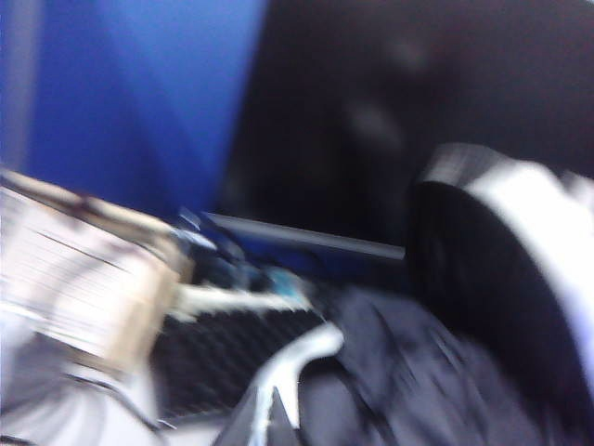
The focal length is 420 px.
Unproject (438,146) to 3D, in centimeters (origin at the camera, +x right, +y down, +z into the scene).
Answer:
(15.8, -9.2, 50.0)

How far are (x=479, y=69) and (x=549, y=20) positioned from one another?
0.288 feet

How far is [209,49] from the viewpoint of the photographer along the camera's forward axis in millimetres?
519

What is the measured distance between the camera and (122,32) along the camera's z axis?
495 mm

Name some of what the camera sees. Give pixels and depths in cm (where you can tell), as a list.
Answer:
- paper sheet [84,280]: 41.0 cm
- bag [520,205]

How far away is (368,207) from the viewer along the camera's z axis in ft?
1.711

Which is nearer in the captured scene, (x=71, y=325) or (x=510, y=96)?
(x=71, y=325)

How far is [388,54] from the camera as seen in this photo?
438 millimetres

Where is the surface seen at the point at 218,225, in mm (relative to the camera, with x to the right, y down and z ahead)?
(-101, 1, 491)

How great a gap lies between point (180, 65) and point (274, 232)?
0.775ft

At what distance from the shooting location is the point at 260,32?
405mm

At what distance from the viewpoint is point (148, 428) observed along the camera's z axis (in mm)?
376

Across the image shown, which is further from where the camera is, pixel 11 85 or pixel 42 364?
pixel 11 85

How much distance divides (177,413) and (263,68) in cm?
33.4

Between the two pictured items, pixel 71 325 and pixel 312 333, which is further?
pixel 312 333

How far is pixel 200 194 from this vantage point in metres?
0.601

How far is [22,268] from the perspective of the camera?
40.3 cm

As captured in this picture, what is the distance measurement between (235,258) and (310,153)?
7.57 inches
